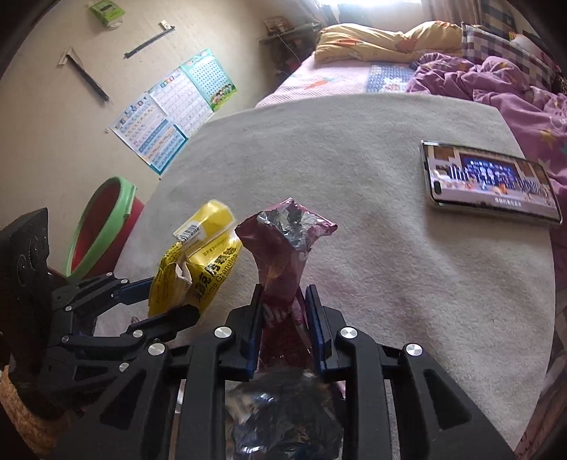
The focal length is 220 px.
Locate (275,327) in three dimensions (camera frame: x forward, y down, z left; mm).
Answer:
(100, 45, 4)

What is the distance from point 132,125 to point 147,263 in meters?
1.444

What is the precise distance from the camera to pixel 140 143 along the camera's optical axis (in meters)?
1.186

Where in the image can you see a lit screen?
(493, 180)

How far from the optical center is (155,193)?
0.326m

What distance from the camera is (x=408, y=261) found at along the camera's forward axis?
0.130m

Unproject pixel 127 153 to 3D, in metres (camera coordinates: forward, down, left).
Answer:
(1.125, -0.566, 1.061)

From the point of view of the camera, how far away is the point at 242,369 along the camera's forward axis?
0.062m

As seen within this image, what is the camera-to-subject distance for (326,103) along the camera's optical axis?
25.7 cm

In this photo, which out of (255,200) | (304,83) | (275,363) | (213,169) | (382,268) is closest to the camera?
(275,363)

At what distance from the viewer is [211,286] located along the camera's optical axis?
0.423ft

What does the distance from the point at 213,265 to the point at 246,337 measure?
65 mm

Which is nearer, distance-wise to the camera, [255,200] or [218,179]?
[255,200]

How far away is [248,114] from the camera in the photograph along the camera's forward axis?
33.2 cm

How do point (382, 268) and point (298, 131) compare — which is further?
point (298, 131)

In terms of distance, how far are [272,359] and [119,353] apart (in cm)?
8.8

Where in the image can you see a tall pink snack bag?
[284,255]

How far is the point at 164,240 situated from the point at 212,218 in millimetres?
150

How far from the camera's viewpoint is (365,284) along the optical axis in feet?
0.446
